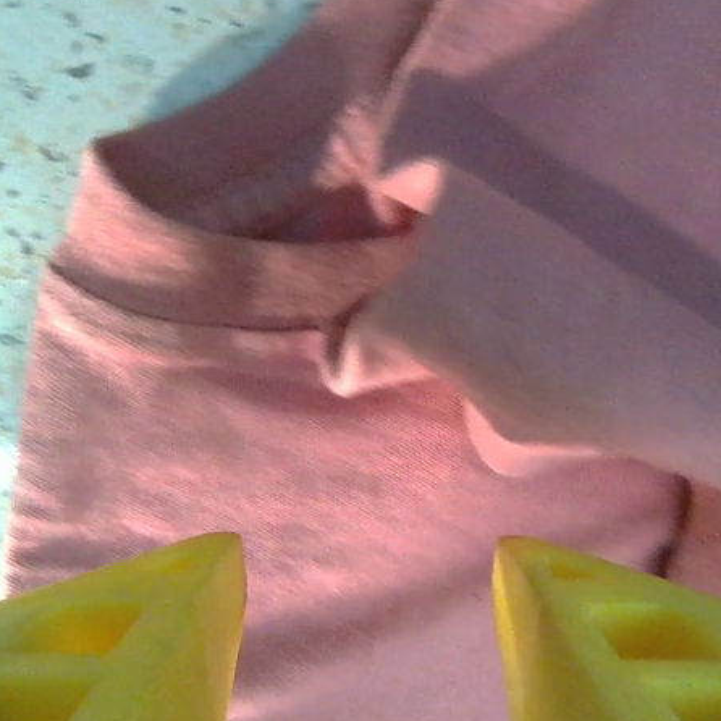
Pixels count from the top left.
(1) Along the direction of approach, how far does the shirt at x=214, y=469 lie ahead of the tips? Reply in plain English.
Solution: The fingertips would come level with the shirt at x=214, y=469 after a forward move of 0.036 m.
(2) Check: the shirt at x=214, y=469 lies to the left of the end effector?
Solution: Yes.
